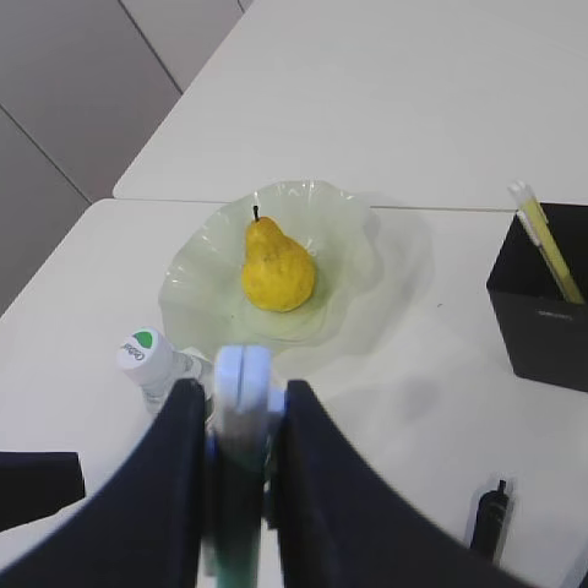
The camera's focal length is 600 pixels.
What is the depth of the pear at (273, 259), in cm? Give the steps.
Actual span ≈ 6.2 cm
Opposite edges: (245, 256), (312, 263)
Span in the image = √((312 − 245)² + (263 − 256)²) = 67 px
Depth = focal length × actual span / span in the image = 600 × 6.2 / 67 = 55.5 cm
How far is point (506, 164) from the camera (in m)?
0.57
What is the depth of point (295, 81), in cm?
87.0
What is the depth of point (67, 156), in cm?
143.3
